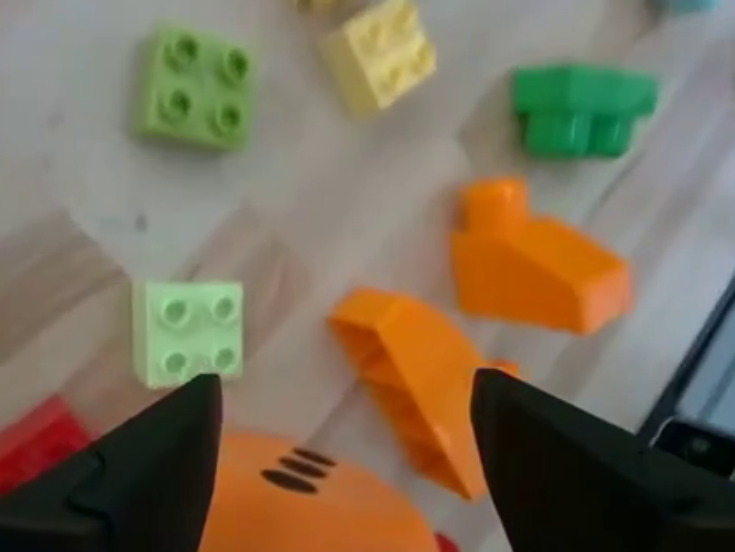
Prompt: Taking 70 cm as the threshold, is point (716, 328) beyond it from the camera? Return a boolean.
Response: False

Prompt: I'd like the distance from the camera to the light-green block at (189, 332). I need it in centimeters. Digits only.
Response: 17.3

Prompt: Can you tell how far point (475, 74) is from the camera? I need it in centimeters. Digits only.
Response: 26.0

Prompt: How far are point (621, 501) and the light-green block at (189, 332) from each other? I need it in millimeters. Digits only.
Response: 135

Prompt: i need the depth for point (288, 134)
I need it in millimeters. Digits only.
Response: 209

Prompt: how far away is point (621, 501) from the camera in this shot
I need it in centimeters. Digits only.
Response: 6.8

